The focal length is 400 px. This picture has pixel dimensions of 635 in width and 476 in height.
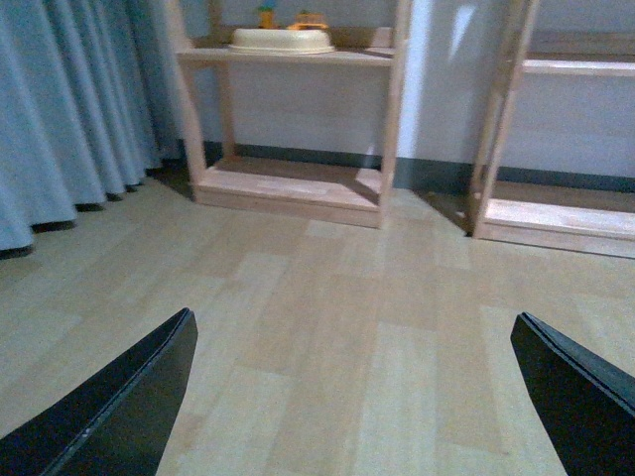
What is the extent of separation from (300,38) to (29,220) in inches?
34.20

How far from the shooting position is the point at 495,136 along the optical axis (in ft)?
3.249

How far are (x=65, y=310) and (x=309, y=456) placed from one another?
602mm

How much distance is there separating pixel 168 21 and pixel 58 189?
53.5 centimetres

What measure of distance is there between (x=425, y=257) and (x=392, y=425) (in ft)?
1.666

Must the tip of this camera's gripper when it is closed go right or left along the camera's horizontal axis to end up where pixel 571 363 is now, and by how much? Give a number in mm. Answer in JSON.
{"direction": "right", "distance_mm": 44}

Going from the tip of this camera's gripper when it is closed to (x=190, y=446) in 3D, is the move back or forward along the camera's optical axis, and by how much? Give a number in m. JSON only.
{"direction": "forward", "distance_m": 0.488}

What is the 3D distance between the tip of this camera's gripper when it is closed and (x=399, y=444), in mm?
587

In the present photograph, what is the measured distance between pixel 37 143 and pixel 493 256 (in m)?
1.201

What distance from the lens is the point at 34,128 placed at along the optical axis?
968 mm

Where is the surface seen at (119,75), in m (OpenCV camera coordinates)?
(-0.611, -0.519, 1.214)

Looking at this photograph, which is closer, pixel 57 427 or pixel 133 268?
pixel 57 427

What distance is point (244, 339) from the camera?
2.542 ft

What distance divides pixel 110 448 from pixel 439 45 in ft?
4.257

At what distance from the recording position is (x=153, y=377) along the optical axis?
3.05 inches

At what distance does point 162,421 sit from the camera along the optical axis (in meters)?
0.084

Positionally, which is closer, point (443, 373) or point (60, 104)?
point (443, 373)

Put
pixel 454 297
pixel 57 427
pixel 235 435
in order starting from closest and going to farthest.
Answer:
pixel 57 427 → pixel 235 435 → pixel 454 297

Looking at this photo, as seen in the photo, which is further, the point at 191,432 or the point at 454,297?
the point at 454,297

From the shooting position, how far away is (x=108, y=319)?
0.812m

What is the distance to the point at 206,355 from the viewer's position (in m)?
0.738

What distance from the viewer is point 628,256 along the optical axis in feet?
3.440

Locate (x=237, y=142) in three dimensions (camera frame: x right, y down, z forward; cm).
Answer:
(-29.4, -37.5, 146.3)

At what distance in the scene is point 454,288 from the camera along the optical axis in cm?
92.6

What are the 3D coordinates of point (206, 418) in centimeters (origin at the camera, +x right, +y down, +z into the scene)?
(-17.6, 27.9, 62.7)

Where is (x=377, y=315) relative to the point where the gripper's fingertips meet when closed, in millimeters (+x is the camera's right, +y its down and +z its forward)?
(119, 132, 741)

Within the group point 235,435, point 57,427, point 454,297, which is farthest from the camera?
point 454,297
